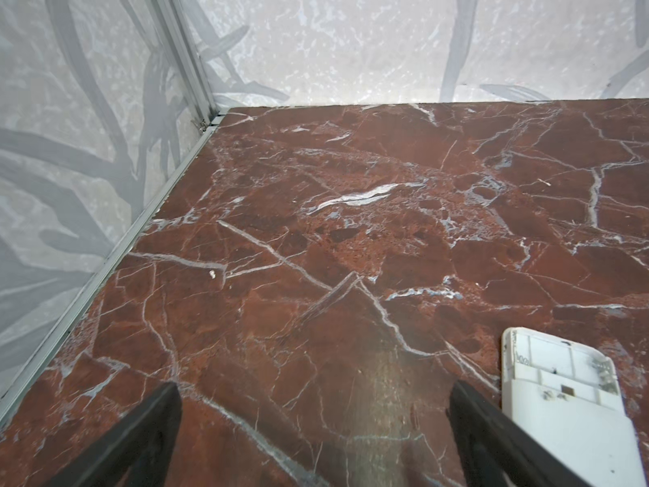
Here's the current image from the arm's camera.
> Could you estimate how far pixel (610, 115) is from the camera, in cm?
Looks like 33.3 cm.
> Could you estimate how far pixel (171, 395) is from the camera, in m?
0.088 m or so.
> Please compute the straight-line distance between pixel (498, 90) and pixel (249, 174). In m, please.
They're about 0.369 m apart.
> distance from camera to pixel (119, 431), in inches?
2.7 in from the camera.
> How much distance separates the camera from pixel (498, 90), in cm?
39.8 cm or so.
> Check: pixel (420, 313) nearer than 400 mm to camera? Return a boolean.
True
